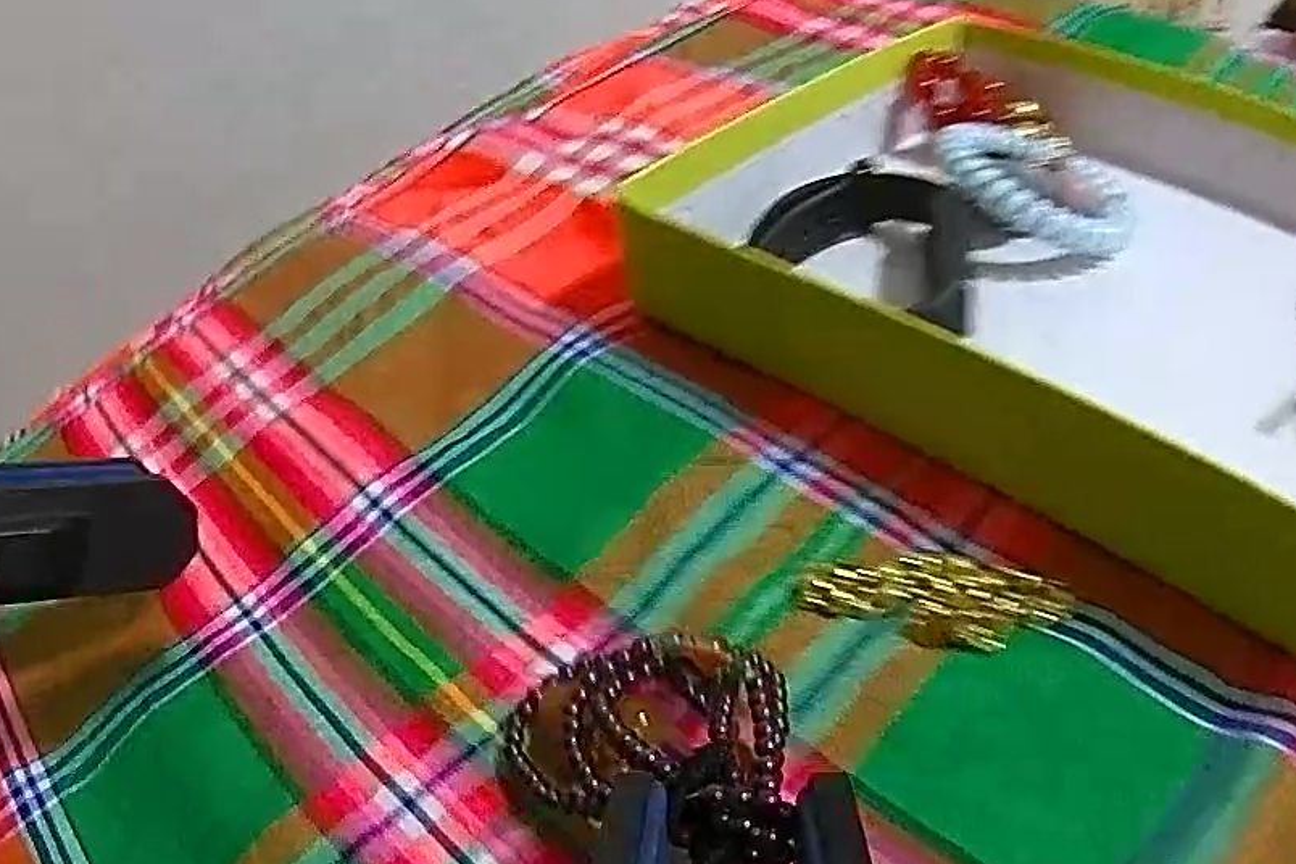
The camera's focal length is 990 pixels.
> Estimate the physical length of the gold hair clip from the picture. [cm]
4.4 cm
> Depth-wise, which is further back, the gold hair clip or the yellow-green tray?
the gold hair clip
